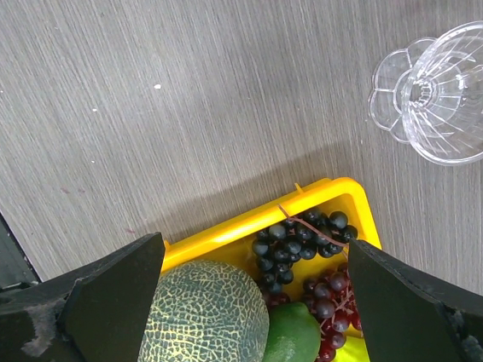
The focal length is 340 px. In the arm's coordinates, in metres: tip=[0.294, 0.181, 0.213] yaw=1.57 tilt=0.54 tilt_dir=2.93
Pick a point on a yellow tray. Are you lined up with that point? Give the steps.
Yellow tray: at (225, 242)
Spot straight below the gripper: (232, 155)
Error right in the picture ≈ -0.010 m
Error up in the picture ≈ -0.067 m
Picture right, in the arm's axes = (cos(yaw), sin(yaw)) = (cos(1.57), sin(1.57)) = (0.001, 1.000)
Picture up, in the arm's axes = (-sin(yaw), cos(yaw)) = (-1.000, 0.001)
Move = error right × picture right + error up × picture up = -0.010 × (0.001, 1.000) + (-0.067) × (-1.000, 0.001) = (0.067, -0.010) m
New position = tip + move = (0.294, 0.181) + (0.067, -0.010) = (0.361, 0.171) m
Distance to move = √(0.067² + (-0.010)²) = 0.068 m
Lined up (within 0.02 m)? 0.068 ≥ 0.02, so no
